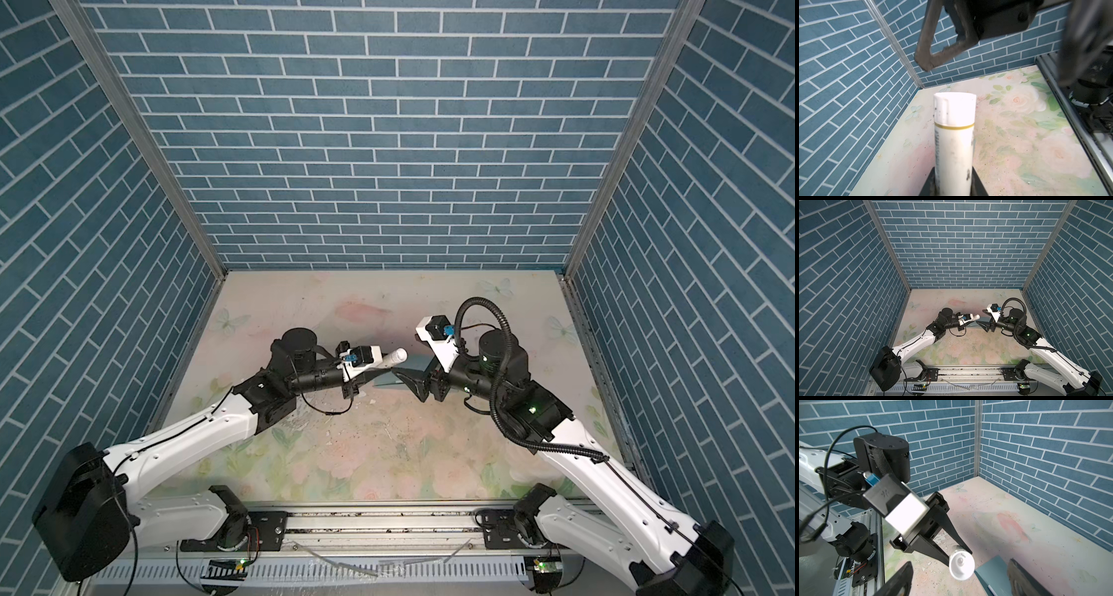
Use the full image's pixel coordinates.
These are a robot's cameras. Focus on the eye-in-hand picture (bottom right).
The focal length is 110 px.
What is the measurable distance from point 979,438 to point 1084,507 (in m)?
0.657

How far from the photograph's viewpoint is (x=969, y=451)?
811mm

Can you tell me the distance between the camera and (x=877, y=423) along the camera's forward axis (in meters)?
0.499

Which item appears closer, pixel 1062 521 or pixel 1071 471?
pixel 1071 471

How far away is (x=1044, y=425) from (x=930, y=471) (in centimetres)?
61.5

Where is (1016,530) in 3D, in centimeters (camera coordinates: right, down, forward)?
(25.5, 11.4, 48.4)

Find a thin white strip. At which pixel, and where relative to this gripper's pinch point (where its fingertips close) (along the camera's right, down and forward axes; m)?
(990, 588), offset (0.098, 0.192, 0.241)

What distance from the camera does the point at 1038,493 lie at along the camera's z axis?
1.859 feet

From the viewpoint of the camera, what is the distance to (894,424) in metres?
0.529

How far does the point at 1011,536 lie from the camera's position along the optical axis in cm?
46.5

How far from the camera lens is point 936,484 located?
80.0 cm

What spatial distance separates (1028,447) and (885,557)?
777 millimetres

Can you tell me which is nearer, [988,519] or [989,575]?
[989,575]

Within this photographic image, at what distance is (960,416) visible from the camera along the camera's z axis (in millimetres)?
665

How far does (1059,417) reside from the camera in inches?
16.00

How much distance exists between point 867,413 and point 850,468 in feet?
1.427

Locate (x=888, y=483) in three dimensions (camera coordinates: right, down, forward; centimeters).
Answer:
(-6.0, -1.5, 9.4)

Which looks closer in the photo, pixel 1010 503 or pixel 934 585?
pixel 934 585
